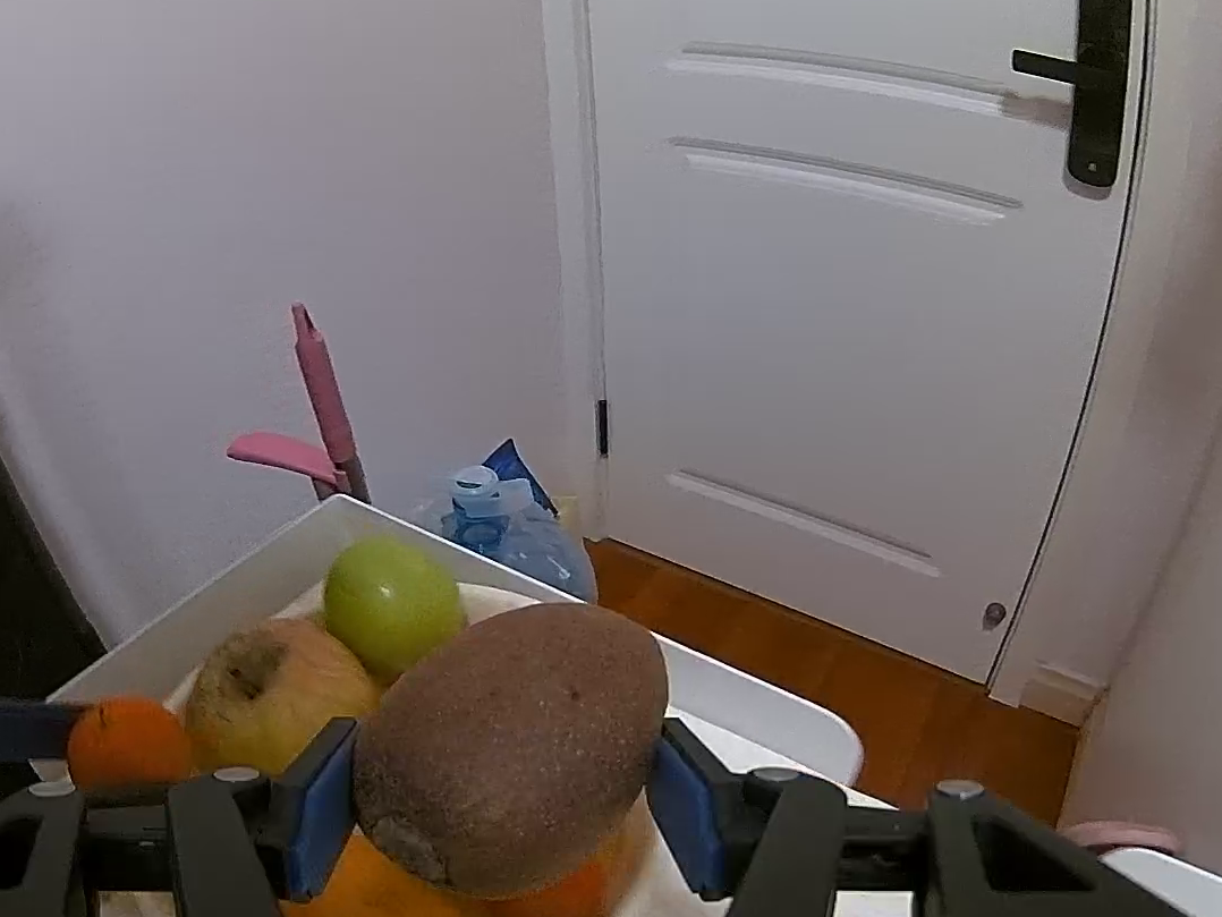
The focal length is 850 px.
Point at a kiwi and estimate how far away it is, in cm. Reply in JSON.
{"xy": [510, 750], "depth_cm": 11.7}
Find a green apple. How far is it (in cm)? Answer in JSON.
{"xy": [390, 597], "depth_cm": 30.8}
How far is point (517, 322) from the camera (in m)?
1.263
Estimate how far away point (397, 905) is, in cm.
22.7
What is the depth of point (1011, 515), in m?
1.033
